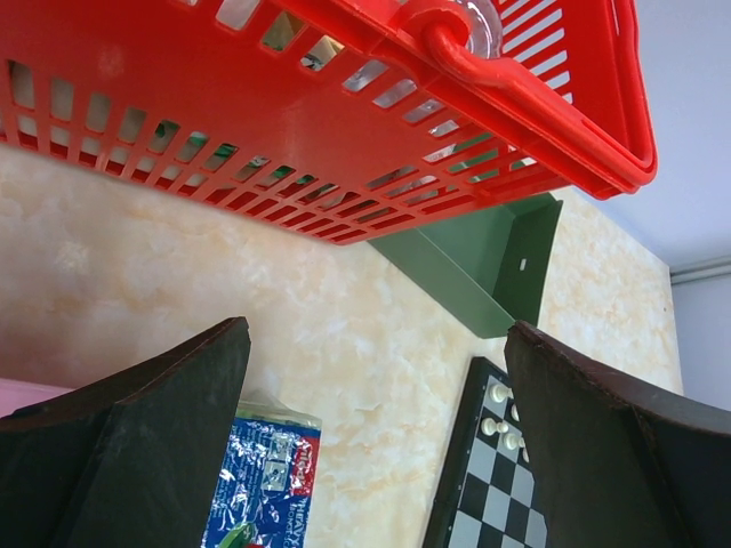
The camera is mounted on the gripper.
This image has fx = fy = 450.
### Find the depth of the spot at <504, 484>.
Roughly 421 mm

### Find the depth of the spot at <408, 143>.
Roughly 209 mm

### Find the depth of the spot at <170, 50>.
Roughly 166 mm

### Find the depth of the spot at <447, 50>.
Roughly 131 mm

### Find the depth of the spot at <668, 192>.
Roughly 666 mm

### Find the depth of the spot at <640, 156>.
Roughly 212 mm

